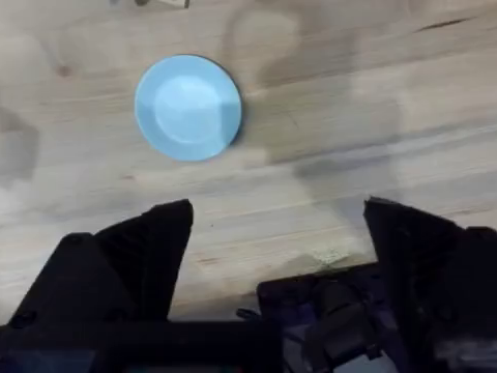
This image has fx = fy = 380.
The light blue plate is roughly 0.115 meters across.
